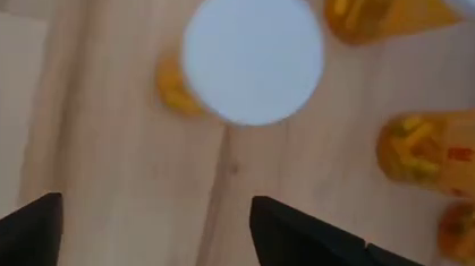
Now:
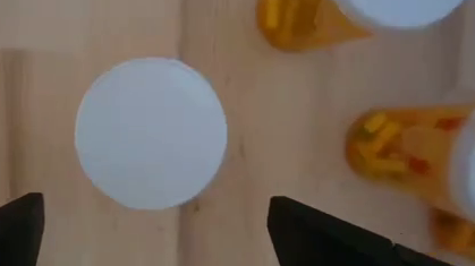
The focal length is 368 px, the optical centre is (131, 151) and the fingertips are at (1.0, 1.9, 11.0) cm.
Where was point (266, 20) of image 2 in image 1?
[335, 6]
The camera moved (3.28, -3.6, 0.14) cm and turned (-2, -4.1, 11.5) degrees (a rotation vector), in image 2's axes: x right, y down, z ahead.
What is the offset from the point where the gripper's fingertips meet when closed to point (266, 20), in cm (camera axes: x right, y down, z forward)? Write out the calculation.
Same point in image 1: (335, 6)
Lens distortion: small
Corrected for the turn = (335, 6) rotated by (2, 4.1, -11.5) degrees = (338, -58)
Parallax in y = -58 − 20 = -78 px
Pixels from centre = -58 − 151 = -209 px
Depth = (focal length × move down − pixels from centre × move ahead) ÷ parallax = (368 × (-3.6) − (-209) × 0.14) ÷ (-78) = (-1324.8 − (-29.26)) ÷ (-78) = -1295.54 ÷ (-78) = 16.6 cm
Right of the camera = (x − centre x) × depth ÷ focal length = (266 − 131) × 16.6 ÷ 368 = 6.1 cm
Down from the camera = (y − centre y) × depth ÷ focal length = (20 − 151) × 16.6 ÷ 368 = -5.9 cm
From the fingertips = (right, down, depth) − fingertips = (6.1, -5.9, 16.6) − (1.0, 1.9, 11.0) = (5.1, -7.8, 5.6) cm
Between the fingers? no
